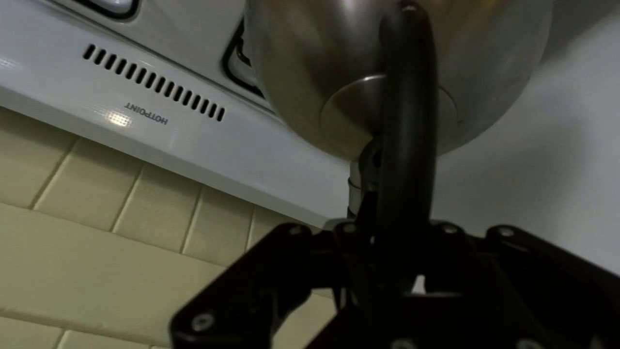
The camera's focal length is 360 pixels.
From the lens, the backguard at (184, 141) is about 421mm away.
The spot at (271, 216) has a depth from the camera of 566mm.
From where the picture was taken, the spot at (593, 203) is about 347mm away.
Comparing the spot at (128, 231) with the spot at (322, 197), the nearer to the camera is the spot at (128, 231).
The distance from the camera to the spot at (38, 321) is 339mm.
